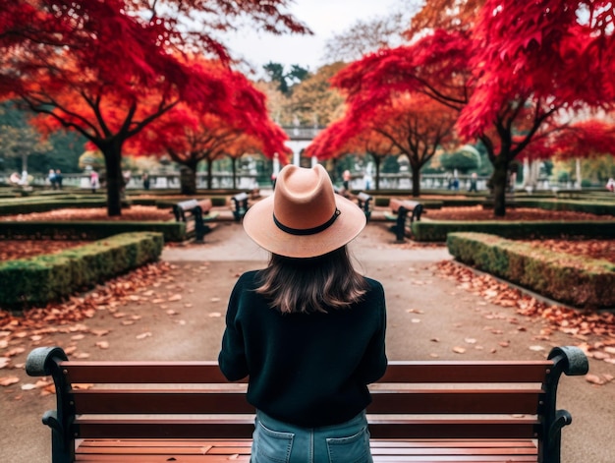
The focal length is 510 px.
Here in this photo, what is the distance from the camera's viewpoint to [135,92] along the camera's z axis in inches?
566

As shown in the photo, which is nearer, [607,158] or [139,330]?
[139,330]

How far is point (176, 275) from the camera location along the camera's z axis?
8.55m

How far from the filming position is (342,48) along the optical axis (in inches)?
1085

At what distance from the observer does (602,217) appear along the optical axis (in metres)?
16.3

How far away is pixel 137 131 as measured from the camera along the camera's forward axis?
52.5 ft

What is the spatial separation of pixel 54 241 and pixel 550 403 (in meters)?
11.3

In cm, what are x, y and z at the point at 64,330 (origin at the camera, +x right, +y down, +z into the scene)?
(-261, 106, 545)

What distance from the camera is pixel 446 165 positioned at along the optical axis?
148ft

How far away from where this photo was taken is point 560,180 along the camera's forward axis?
48.6 meters

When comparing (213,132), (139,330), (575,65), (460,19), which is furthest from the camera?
(213,132)

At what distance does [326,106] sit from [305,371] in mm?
53830

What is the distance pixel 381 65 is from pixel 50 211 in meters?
13.8

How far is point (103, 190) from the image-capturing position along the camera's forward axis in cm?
3616

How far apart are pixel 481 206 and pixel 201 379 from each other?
20.2 meters

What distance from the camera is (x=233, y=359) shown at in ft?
5.37

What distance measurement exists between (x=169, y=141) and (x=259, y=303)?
2241 centimetres

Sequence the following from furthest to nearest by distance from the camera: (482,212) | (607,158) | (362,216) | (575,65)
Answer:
(607,158)
(482,212)
(575,65)
(362,216)

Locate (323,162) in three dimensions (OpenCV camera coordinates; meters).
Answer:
(1.80, -7.65, 56.50)

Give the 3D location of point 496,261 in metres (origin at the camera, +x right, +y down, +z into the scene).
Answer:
(2.96, 0.48, 7.95)

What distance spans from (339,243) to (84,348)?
4.27m

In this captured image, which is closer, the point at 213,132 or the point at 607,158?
the point at 213,132

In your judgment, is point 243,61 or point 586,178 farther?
point 586,178
